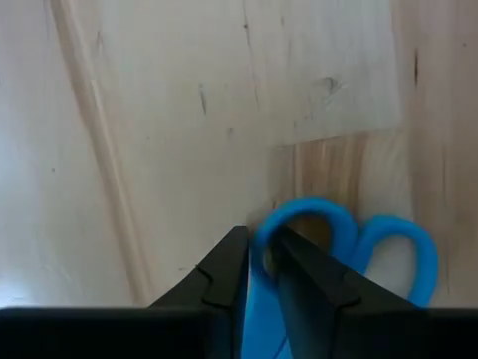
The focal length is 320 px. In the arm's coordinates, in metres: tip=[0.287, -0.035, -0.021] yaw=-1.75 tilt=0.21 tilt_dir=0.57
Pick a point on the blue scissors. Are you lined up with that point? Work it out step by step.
Blue scissors: at (262, 307)
Spot straight below the gripper: (262, 239)
Error right in the image ≈ 0.001 m
Error up in the image ≈ -0.022 m
Image right, in the arm's axes = (cos(yaw), sin(yaw)) = (cos(-1.75), sin(-1.75)) = (-0.178, -0.984)
Image up, in the arm's axes = (-sin(yaw), cos(yaw)) = (0.984, -0.178)
Move = error right × image right + error up × image up = 0.001 × (-0.178, -0.984) + (-0.022) × (0.984, -0.178) = (-0.022, 0.003) m
Goal = tip + move = (0.287, -0.035) + (-0.022, 0.003) = (0.265, -0.032) m
Distance to move = √((-0.022)² + 0.003²) = 0.022 m
Lined up (within 0.02 m)? 0.022 ≥ 0.02, so no
